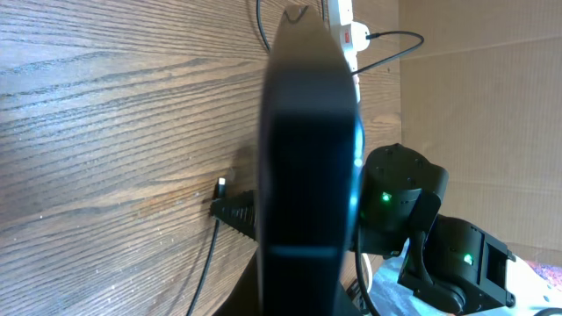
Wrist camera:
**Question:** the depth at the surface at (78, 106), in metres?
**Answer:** About 0.228 m.

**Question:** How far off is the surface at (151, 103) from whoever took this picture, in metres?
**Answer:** About 0.274 m.

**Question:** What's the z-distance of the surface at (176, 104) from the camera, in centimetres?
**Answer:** About 29.4 cm.

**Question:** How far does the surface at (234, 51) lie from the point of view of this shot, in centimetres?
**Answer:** About 35.3 cm.

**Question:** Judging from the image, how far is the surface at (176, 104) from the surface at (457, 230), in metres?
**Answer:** About 0.308 m.

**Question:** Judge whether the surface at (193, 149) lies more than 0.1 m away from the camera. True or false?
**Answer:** True.

